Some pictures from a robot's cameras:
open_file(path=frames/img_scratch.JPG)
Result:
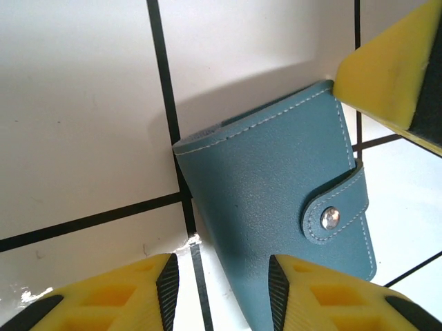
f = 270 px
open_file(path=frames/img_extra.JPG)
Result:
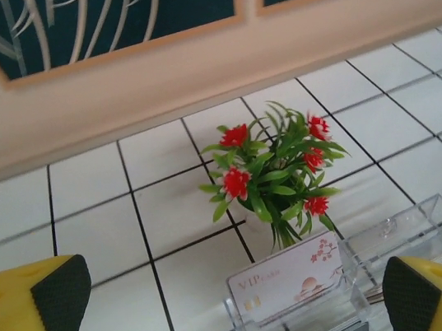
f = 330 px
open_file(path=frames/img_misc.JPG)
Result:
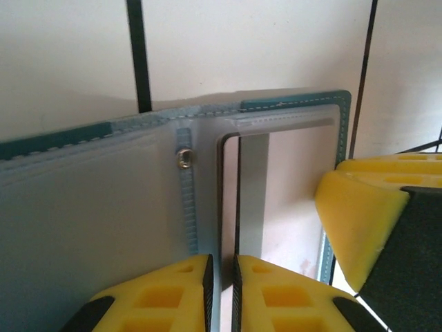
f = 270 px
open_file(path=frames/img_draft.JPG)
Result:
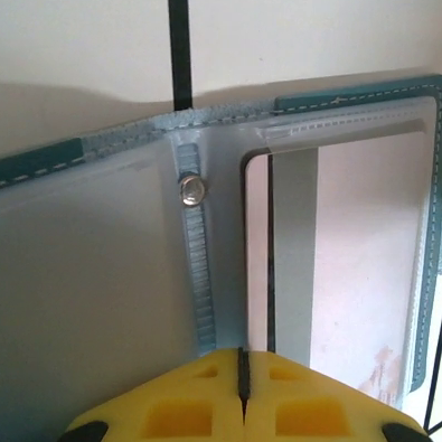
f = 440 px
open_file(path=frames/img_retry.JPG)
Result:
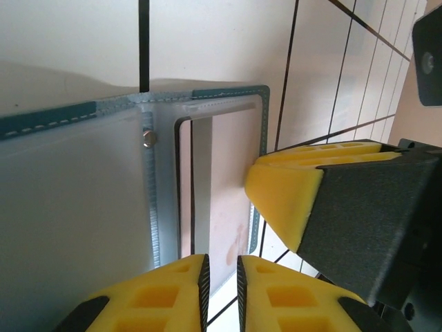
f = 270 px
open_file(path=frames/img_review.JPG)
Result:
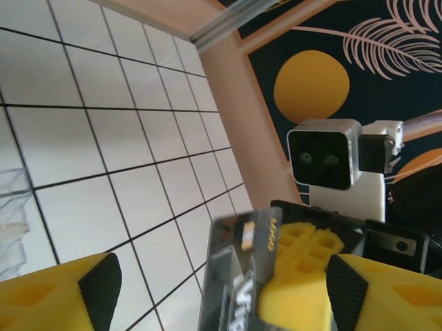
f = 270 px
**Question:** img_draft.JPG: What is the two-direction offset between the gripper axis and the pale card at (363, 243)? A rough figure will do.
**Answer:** I'd say 0.03m to the right and 0.02m up.

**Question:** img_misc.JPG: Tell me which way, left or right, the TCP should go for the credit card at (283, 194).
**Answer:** Hmm, right.

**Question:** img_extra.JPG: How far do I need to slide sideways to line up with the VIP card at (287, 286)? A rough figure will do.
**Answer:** 0.04m to the right, more or less.

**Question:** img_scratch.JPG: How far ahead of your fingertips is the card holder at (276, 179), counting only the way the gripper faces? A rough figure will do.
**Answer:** About 0.02m along the axis.

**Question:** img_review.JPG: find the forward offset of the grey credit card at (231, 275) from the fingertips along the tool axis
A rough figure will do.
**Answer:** Close to 0.01m.

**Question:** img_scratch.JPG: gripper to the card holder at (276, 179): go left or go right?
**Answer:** Right, no doubt.

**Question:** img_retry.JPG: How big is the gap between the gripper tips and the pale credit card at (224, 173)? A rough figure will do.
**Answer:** It's 0.04m.

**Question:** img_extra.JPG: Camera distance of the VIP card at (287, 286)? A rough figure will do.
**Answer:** About 0.24m.

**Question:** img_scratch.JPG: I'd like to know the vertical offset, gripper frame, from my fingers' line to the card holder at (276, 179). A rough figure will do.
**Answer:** A correction of 0.02m up.

